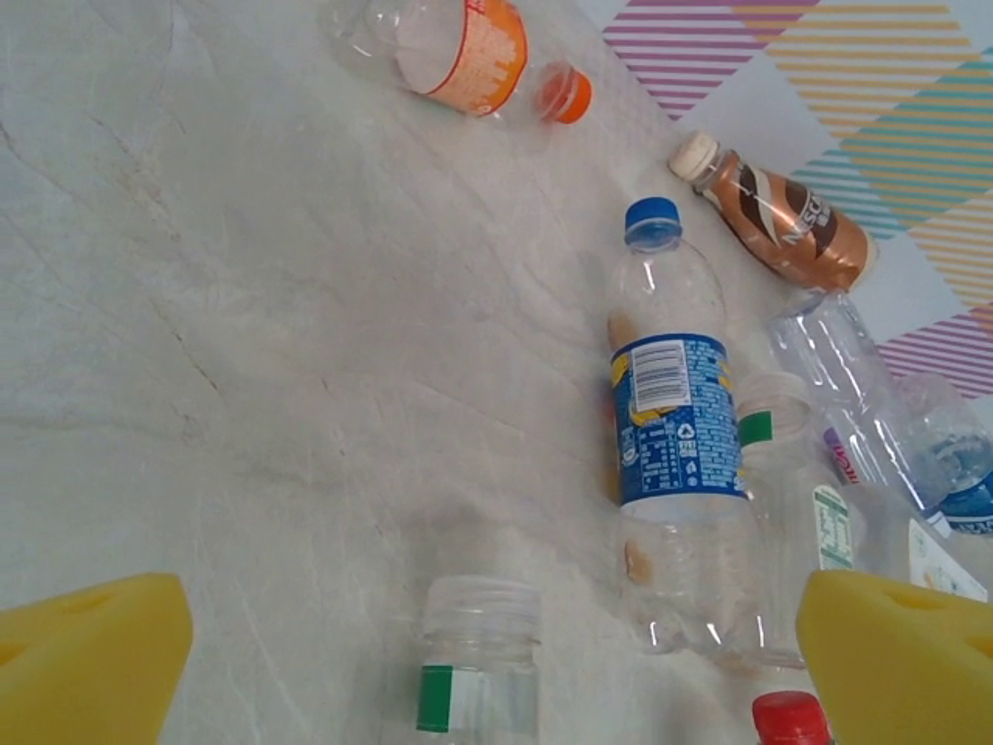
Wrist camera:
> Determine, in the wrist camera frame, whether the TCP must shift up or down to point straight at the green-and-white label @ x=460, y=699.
Down
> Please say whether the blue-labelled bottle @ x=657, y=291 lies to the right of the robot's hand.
Yep
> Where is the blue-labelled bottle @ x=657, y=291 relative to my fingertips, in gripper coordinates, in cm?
Right: 9 cm, down: 3 cm, forward: 25 cm
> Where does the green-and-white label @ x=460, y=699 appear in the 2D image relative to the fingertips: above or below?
Below
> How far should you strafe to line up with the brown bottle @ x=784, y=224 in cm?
Right: 21 cm
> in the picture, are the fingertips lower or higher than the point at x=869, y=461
Lower
